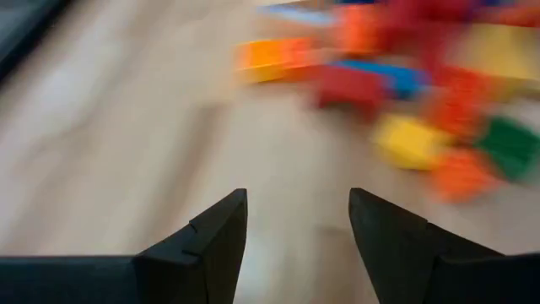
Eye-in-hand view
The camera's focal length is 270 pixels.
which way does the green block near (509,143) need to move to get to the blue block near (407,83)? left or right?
Left.
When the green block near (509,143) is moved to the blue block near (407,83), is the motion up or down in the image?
Up.
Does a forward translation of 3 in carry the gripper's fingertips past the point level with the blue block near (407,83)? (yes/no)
No.
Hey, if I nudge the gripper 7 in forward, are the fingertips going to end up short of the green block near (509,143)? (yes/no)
No.
